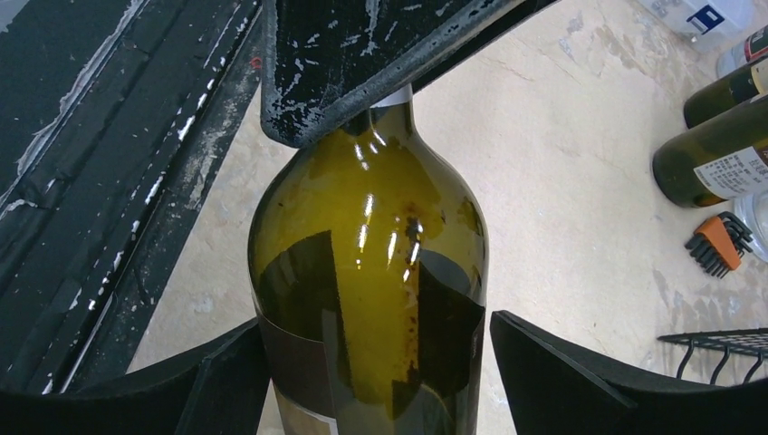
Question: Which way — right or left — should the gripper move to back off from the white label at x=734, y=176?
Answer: left

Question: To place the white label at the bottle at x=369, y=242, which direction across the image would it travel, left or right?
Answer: left

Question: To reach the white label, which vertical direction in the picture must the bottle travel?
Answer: up

